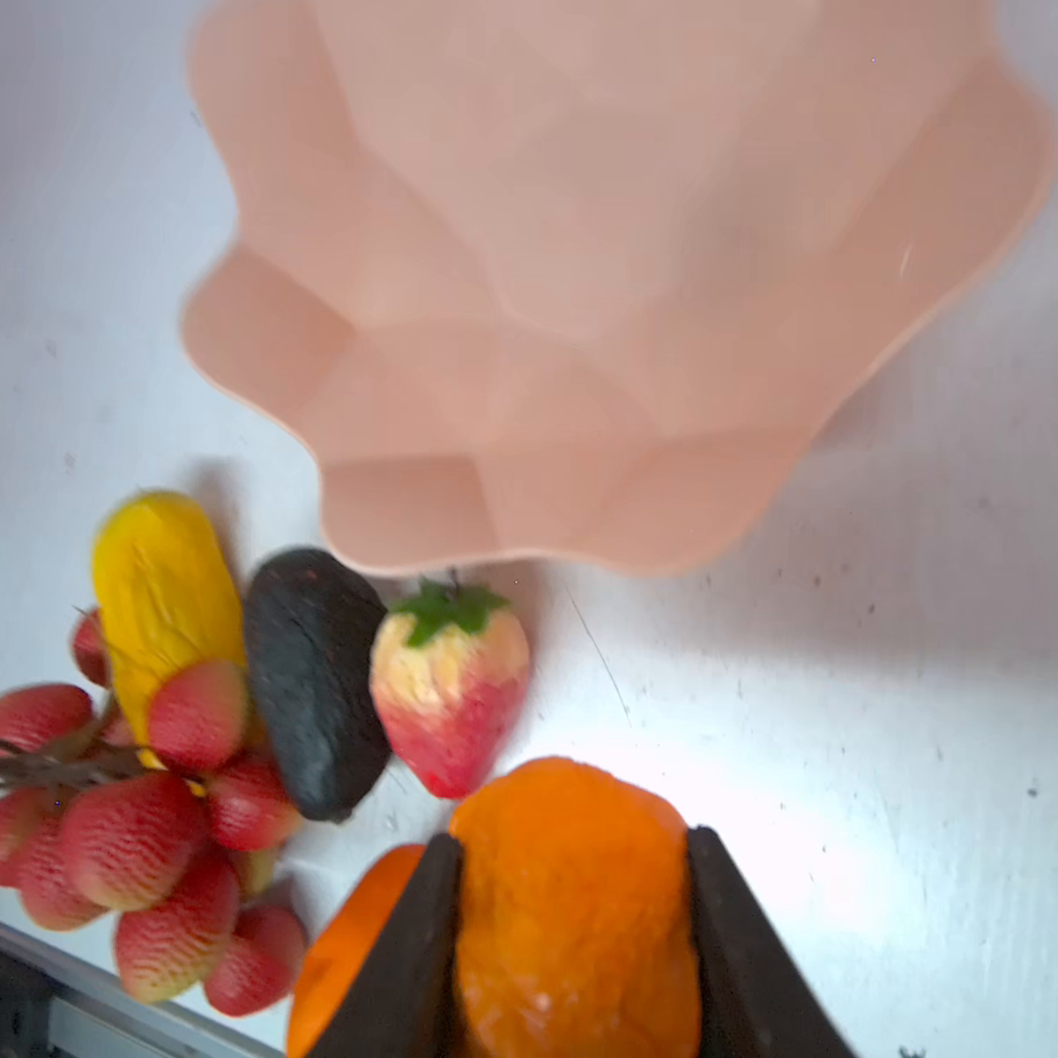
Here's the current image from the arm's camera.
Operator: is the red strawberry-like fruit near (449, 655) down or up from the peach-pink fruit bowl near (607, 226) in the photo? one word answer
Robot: down
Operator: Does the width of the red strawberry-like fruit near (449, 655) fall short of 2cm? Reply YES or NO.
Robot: NO
